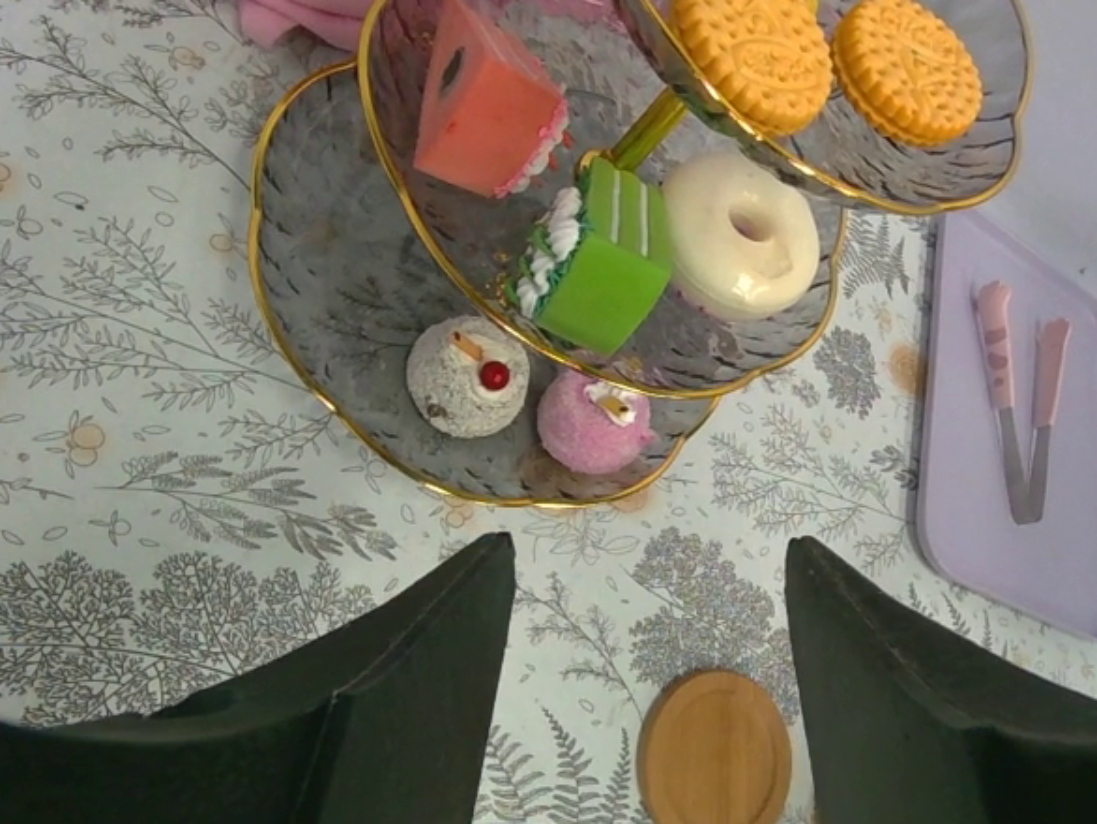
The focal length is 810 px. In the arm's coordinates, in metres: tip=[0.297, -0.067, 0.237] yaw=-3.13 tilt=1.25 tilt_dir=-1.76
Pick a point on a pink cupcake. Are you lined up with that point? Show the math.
Pink cupcake: pixel (596, 433)
Where the gripper would land if lowered vertically: (373, 639)
Error right in the picture ≈ 0.081 m
Error up in the picture ≈ 0.094 m
Picture right, in the arm's axes = (cos(yaw), sin(yaw)) = (cos(-3.13), sin(-3.13)) = (-1.000, -0.012)
Picture up, in the arm's axes = (-sin(yaw), cos(yaw)) = (0.012, -1.000)
Move = error right × picture right + error up × picture up = 0.081 × (-1.000, -0.012) + 0.094 × (0.012, -1.000) = (-0.080, -0.095) m
New position = tip + move = (0.297, -0.067) + (-0.080, -0.095) = (0.217, -0.162) m
Distance to move = √((-0.080)² + (-0.095)²) = 0.124 m
Lined up (within 0.02 m)? 0.124 ≥ 0.02, so no
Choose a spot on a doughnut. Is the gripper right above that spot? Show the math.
Doughnut: pixel (744, 233)
Where the gripper would land if lowered vertically: (373, 639)
Error right in the picture ≈ 0.091 m
Error up in the picture ≈ 0.145 m
Picture right, in the arm's axes = (cos(yaw), sin(yaw)) = (cos(-3.13), sin(-3.13)) = (-1.000, -0.012)
Picture up, in the arm's axes = (-sin(yaw), cos(yaw)) = (0.012, -1.000)
Move = error right × picture right + error up × picture up = 0.091 × (-1.000, -0.012) + 0.145 × (0.012, -1.000) = (-0.089, -0.146) m
New position = tip + move = (0.297, -0.067) + (-0.089, -0.146) = (0.208, -0.213) m
Distance to move = √((-0.089)² + (-0.146)²) = 0.171 m
Lined up (within 0.02 m)? 0.171 ≥ 0.02, so no
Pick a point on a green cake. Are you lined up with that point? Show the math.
Green cake: pixel (596, 261)
Where the gripper would land if lowered vertically: (373, 639)
Error right in the picture ≈ 0.021 m
Error up in the picture ≈ 0.104 m
Picture right, in the arm's axes = (cos(yaw), sin(yaw)) = (cos(-3.13), sin(-3.13)) = (-1.000, -0.012)
Picture up, in the arm's axes = (-sin(yaw), cos(yaw)) = (0.012, -1.000)
Move = error right × picture right + error up × picture up = 0.021 × (-1.000, -0.012) + 0.104 × (0.012, -1.000) = (-0.020, -0.104) m
New position = tip + move = (0.297, -0.067) + (-0.020, -0.104) = (0.277, -0.171) m
Distance to move = √((-0.020)² + (-0.104)²) = 0.106 m
Lined up (within 0.02 m)? 0.106 ≥ 0.02, so no
